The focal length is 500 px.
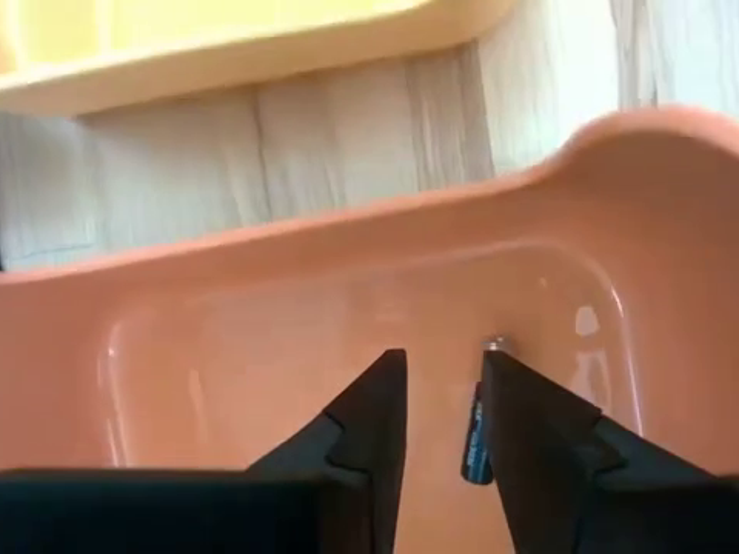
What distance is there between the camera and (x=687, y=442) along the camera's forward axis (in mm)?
126

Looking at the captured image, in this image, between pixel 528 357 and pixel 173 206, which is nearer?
pixel 528 357

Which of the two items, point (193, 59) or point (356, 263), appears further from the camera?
point (356, 263)

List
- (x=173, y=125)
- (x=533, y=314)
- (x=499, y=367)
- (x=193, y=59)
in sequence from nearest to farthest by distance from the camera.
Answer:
1. (x=499, y=367)
2. (x=193, y=59)
3. (x=533, y=314)
4. (x=173, y=125)

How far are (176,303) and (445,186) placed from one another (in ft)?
0.300

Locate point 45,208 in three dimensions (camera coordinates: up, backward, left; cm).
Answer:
(2.3, -17.6, 10.9)

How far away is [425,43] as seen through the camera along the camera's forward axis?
131 mm

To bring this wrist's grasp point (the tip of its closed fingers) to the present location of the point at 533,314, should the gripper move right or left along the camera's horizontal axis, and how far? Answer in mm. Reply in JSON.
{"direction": "right", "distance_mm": 28}

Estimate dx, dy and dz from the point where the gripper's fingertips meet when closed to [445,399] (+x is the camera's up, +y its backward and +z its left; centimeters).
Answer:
(-1.6, -3.7, -0.5)

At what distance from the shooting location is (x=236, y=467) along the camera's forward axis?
16.2cm

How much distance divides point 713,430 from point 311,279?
11.5 cm

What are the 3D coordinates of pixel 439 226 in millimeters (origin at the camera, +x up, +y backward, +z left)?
(14, -135, -19)

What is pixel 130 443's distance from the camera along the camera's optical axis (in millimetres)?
171

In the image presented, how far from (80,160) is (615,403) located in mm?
182

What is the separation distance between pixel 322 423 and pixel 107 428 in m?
0.129

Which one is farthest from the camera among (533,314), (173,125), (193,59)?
(173,125)

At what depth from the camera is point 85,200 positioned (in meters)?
0.172

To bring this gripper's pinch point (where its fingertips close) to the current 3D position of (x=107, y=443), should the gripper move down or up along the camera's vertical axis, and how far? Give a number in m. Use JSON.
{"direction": "down", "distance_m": 0.035}

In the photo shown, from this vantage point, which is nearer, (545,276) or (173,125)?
(545,276)

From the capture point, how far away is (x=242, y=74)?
0.139m

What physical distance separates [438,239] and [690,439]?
0.085 metres

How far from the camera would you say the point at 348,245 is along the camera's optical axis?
0.468 feet

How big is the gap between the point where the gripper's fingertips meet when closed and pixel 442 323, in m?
0.036

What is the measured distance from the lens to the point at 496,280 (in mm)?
139

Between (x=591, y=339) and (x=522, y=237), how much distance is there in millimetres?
34

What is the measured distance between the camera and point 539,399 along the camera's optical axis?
3.10 inches

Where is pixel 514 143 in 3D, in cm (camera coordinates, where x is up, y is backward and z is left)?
(3.7, -13.6, -4.0)
